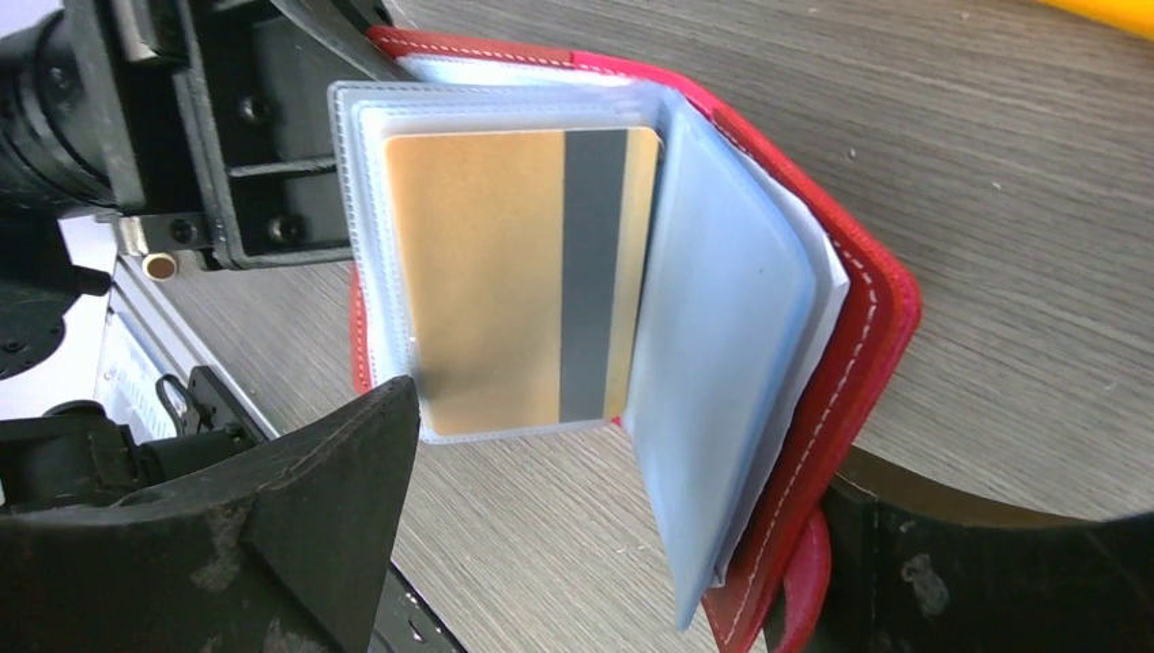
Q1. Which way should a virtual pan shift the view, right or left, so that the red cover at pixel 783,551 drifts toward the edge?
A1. left

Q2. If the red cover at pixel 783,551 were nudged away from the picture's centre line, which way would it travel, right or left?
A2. right

